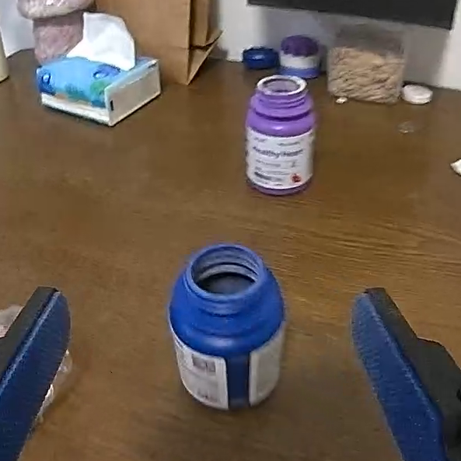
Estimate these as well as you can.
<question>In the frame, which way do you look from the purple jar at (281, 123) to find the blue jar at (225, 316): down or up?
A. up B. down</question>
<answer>B</answer>
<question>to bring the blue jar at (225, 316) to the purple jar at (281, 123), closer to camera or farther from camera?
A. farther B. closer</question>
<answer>A</answer>
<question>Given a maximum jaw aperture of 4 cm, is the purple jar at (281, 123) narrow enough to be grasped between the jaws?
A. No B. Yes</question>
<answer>A</answer>
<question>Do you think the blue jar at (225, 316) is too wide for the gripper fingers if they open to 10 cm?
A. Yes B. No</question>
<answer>B</answer>
